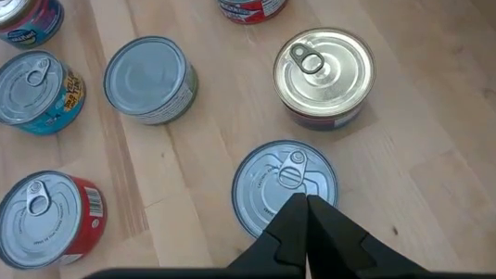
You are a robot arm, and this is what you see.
Q1. Tell me the horizontal and vertical moves to align the end effector with the blue-lidded tin at (36, 90).
A1. Adjust 26.3 cm to the left and 1.0 cm up.

Q2. How far in the gripper's pointing direction does the red-sided tin at (49, 224) lie beyond the fingertips?
A2. 12.7 cm in the pointing direction.

Q3. Tell me how far into the scene the silver-lidded tin at (286, 169) sits, measured from the camera.
A3. It's about 24.6 cm away.

Q4. am I lined up on the silver-lidded tin at (286, 169) to within 1.9 cm
A4. no

Q5. Left or right: which way must the jaws travel to line up with the red-sided tin at (49, 224)?
A5. Easy: left.

Q6. how far till the fingertips are even with the blue-lidded tin at (36, 90)
A6. Roughly 21.3 cm.

Q7. In the wrist cam view, is the red-sided tin at (49, 224) up or down from where the gripper points, and by how much?
A7. It's 9.4 cm down.

